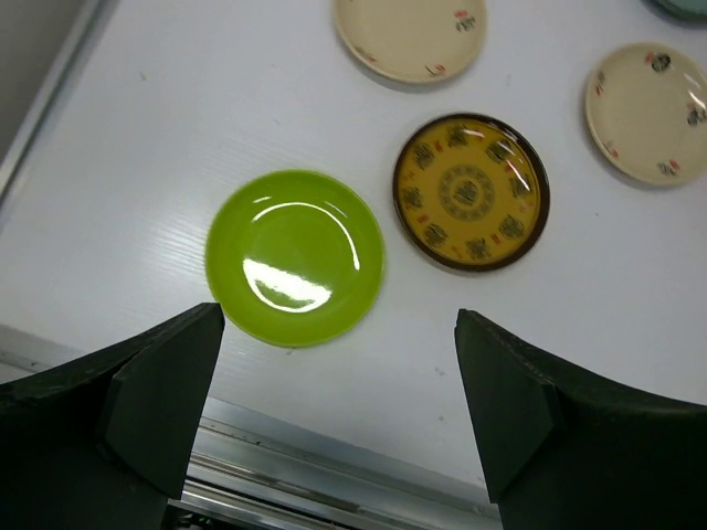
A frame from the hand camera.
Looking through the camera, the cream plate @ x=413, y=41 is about 421 mm away.
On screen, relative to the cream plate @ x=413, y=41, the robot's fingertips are lower.
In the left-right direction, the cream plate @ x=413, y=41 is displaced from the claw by 62 mm to the right.
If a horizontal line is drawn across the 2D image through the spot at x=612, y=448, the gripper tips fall above it.
